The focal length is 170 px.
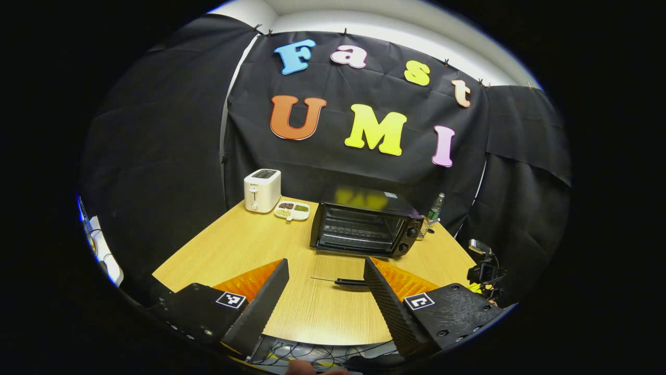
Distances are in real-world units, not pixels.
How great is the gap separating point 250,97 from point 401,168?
3.115ft

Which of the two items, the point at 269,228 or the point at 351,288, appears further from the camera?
the point at 269,228

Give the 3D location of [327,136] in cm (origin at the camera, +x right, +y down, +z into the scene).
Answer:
(-2.2, -31.4, 78.7)

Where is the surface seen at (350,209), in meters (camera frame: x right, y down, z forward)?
(0.048, 0.050, 0.419)

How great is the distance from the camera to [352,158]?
32.60 inches

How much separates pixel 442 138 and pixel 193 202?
139.9 centimetres

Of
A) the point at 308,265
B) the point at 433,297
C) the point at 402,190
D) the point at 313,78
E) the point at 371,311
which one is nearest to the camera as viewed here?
the point at 433,297

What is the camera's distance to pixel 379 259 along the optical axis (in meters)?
0.459

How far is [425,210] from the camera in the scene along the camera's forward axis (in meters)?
0.874

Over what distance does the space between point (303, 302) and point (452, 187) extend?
1.012 metres

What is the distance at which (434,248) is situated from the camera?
1.723 ft

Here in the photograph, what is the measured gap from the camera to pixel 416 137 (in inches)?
31.07

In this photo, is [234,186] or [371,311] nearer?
[371,311]

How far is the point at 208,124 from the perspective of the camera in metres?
0.618

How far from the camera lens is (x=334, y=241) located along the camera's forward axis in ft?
1.567

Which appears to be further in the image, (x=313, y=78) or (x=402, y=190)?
(x=402, y=190)

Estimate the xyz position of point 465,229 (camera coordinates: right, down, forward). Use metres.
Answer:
(0.940, 0.301, 0.863)

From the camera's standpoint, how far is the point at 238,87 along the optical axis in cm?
65.0

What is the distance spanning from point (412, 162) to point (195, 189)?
3.844 ft

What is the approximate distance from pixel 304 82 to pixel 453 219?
1.306 metres

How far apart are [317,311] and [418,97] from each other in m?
1.118

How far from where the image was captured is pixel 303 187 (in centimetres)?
85.7

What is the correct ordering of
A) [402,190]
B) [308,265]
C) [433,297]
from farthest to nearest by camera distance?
[402,190] → [308,265] → [433,297]
